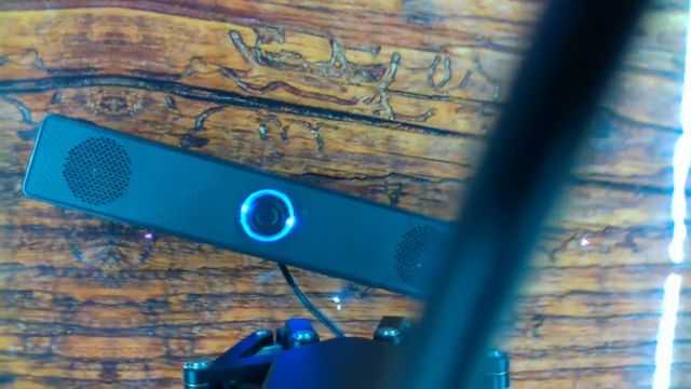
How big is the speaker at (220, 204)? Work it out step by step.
True size ≈ 28.1 cm
Edge pixels: (32, 153), (436, 263)
Apparent size = √((436 − 32)² + (263 − 153)²) = 419 px
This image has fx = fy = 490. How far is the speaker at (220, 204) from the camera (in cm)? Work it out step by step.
Depth = focal length × true size / apparent size = 490 × 28.1 / 419 = 32.9 cm
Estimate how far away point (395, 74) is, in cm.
39.2
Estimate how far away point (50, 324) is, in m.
0.385
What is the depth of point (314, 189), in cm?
33.8
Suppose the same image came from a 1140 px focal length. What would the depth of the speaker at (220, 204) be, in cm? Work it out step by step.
Depth = focal length × true size / apparent size = 1140 × 28.1 / 419 = 76.5 cm
